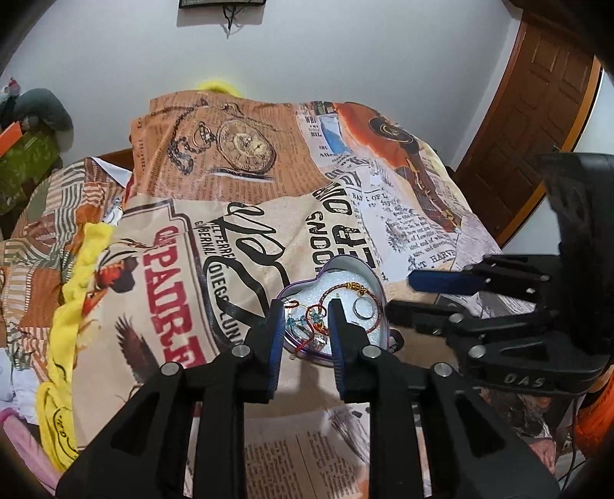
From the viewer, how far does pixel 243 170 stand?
0.402 metres

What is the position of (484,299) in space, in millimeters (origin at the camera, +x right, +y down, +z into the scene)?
(229, 67, 238)

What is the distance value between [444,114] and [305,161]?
1692mm

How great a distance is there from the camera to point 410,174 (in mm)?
512

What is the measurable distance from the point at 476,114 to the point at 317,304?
2.317m

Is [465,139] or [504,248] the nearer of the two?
[504,248]

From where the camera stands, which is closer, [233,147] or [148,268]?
[148,268]

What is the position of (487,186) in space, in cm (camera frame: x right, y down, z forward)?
(153.8, -52.4, 154.2)

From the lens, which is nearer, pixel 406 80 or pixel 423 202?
pixel 423 202

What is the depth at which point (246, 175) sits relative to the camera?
40.3 cm

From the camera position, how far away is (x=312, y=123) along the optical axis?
603mm

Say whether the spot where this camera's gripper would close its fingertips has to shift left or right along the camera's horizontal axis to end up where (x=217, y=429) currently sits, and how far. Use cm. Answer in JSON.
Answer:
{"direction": "left", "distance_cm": 2.4}

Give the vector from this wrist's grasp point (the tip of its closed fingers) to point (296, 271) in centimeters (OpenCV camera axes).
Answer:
(-1.1, -1.1, 10.2)

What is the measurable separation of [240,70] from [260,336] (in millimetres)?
1292

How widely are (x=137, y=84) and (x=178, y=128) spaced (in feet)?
3.171

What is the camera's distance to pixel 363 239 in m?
0.279

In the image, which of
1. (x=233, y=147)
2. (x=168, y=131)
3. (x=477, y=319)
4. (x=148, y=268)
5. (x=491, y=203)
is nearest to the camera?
(x=477, y=319)

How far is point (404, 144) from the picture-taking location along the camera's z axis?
57.2cm

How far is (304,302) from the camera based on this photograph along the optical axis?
0.200 meters

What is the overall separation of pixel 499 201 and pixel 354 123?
167.1 cm

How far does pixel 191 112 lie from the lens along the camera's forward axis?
0.356 metres

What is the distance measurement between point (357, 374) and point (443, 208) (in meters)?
0.471

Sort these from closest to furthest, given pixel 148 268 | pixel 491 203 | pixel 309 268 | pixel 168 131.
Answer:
pixel 148 268 < pixel 309 268 < pixel 168 131 < pixel 491 203

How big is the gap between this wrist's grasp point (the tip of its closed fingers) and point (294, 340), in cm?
5.7

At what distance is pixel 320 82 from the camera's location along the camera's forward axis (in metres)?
1.096

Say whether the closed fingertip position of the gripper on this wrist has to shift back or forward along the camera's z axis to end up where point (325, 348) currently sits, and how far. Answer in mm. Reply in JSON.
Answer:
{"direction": "forward", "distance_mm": 41}

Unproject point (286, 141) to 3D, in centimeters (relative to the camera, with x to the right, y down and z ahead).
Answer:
(-5.0, -24.3, 50.2)
